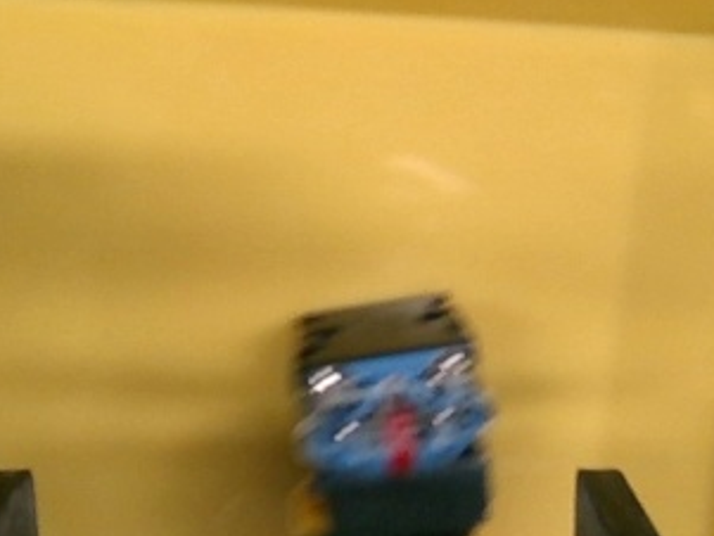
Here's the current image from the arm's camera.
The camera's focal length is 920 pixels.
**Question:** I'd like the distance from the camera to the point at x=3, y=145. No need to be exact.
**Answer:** Roughly 18 cm.

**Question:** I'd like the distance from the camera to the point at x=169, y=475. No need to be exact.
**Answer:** Roughly 21 cm.

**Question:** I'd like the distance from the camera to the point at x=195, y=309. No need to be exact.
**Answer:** Roughly 20 cm.

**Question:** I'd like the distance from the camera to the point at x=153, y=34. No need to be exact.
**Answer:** Roughly 18 cm.

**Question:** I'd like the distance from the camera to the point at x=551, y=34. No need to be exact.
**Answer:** Roughly 19 cm.

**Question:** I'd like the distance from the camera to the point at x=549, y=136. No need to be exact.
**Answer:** Roughly 19 cm.

